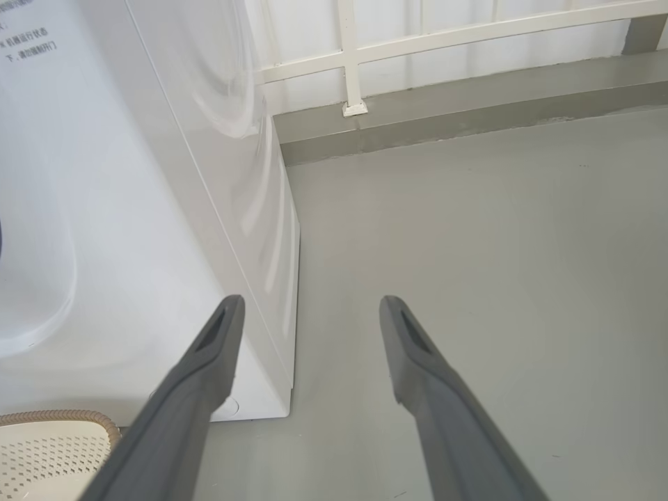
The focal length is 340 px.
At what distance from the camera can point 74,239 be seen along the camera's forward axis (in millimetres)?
213

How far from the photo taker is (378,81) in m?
0.933

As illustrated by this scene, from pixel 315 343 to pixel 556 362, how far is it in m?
0.311

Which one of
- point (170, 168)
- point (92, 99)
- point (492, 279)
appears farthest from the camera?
point (492, 279)

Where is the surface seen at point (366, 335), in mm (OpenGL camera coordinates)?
(45, -125, -512)

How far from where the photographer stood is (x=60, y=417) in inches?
13.23

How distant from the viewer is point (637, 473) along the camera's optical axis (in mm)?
353

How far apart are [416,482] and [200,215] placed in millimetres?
356

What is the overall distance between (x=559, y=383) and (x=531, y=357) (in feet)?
0.133

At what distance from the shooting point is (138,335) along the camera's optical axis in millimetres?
286

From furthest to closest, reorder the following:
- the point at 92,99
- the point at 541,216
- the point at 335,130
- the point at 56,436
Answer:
the point at 335,130, the point at 541,216, the point at 56,436, the point at 92,99

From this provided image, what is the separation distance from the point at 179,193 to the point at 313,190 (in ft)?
2.041

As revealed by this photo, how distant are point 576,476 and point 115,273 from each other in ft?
1.551

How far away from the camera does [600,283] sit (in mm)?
526

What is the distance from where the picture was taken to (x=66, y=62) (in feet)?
0.469

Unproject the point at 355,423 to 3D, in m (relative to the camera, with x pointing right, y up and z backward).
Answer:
(0.025, -0.211, -0.422)

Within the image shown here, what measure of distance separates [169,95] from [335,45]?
72.9 cm

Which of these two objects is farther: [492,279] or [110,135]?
[492,279]

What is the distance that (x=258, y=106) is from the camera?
452 millimetres

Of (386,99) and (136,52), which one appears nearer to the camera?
(136,52)

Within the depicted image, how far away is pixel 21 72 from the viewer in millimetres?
143

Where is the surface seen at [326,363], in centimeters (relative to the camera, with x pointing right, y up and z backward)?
(-1.2, -15.9, -48.5)
